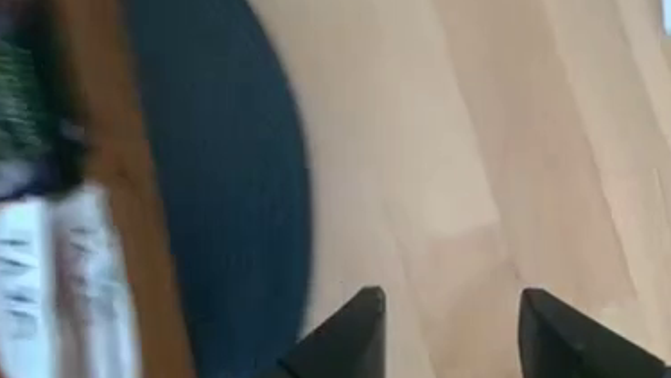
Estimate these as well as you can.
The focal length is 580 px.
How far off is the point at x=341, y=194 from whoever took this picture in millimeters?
Approx. 260 mm.

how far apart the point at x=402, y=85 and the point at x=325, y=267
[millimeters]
Approx. 89 mm.

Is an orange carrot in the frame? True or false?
False.

